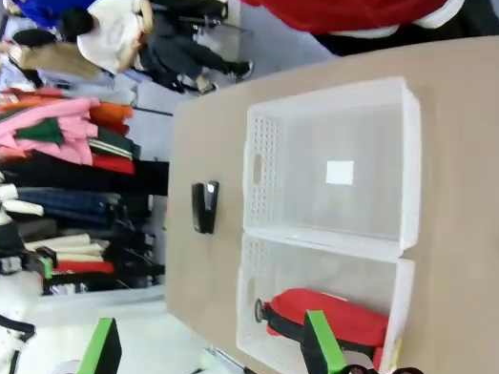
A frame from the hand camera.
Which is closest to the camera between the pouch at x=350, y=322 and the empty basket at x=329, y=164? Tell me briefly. The pouch is nearer.
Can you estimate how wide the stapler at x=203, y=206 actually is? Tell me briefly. Around 5.4 cm across.
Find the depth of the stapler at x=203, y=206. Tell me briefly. Its depth is about 76.3 cm.
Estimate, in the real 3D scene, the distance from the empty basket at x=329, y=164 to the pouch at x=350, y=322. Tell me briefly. ~24.6 cm
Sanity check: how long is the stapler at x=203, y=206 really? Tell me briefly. Around 12.0 cm, longest side.
